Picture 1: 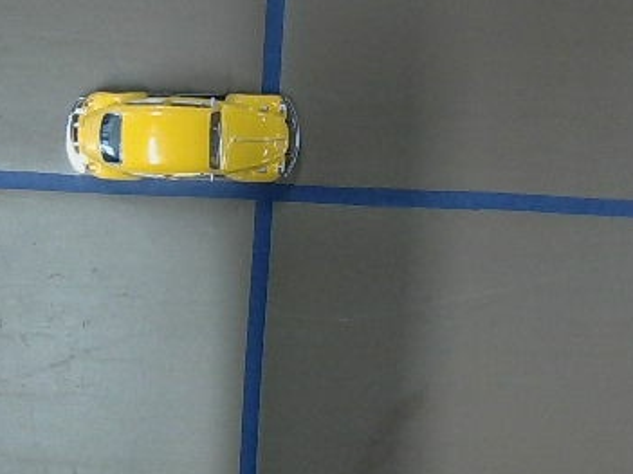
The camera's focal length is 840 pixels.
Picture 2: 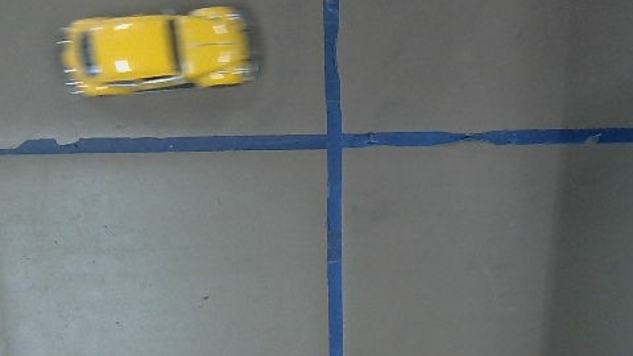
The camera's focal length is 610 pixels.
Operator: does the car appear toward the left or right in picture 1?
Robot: left
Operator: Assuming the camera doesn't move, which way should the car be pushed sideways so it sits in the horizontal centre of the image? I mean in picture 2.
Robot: right
